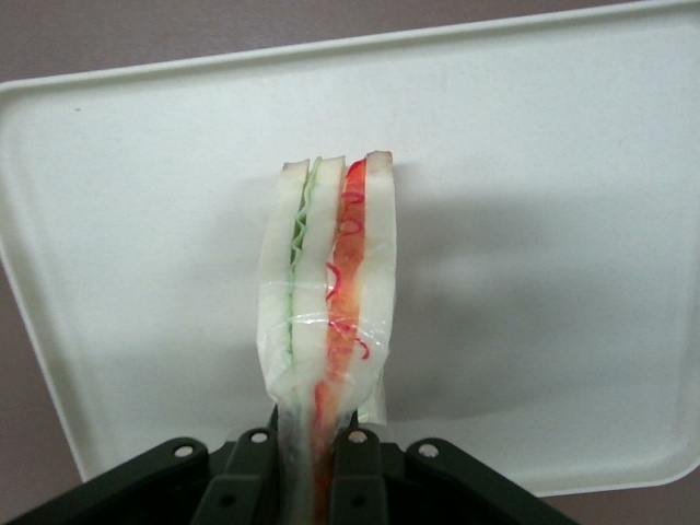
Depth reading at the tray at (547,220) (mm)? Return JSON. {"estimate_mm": 220}
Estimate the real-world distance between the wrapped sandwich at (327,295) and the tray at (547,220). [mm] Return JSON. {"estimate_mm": 142}
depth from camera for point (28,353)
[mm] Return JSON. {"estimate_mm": 244}
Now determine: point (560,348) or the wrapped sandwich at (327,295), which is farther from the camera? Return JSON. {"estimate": "point (560,348)"}
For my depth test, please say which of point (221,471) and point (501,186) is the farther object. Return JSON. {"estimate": "point (501,186)"}
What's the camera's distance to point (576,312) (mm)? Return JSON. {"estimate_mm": 235}
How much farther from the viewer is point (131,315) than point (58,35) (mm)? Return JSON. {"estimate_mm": 38}
